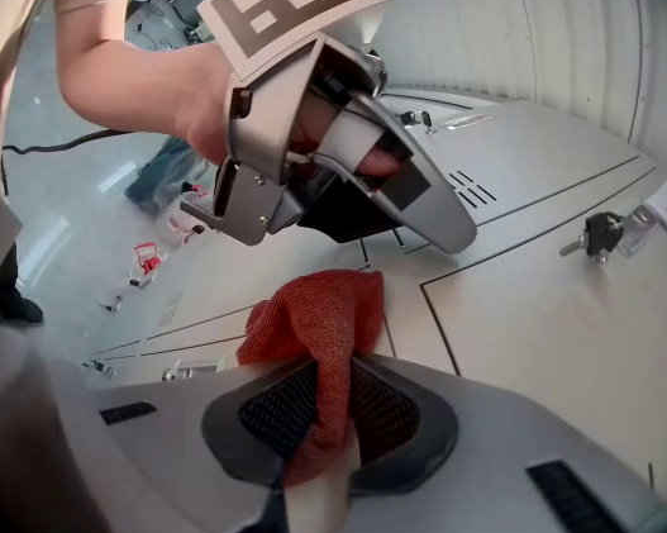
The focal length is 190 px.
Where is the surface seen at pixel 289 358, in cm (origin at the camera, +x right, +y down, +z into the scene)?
(-1.9, 4.0, 7.8)

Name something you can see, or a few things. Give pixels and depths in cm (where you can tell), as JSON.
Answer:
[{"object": "locker door", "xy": [537, 326]}, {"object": "red cloth", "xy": [315, 326], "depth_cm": 8.3}]

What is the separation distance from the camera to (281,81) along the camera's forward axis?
0.193 feet

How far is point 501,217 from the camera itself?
124mm

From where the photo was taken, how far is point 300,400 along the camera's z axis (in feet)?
0.223

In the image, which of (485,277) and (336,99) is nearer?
(336,99)

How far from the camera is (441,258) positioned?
5.15 inches

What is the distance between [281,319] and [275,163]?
0.075m

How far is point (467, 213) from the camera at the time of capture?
4.09 inches

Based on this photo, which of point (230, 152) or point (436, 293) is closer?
point (230, 152)

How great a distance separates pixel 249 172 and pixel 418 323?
13.8 cm

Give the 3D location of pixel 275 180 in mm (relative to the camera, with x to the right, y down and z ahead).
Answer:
(-31, -46, 94)

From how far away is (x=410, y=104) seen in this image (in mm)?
2015

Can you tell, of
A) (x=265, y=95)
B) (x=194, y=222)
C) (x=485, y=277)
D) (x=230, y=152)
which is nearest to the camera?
(x=265, y=95)

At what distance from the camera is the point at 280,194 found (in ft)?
0.351

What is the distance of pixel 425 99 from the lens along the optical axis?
5.678 feet

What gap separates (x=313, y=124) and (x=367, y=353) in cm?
12.2

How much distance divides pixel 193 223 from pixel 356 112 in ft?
4.715
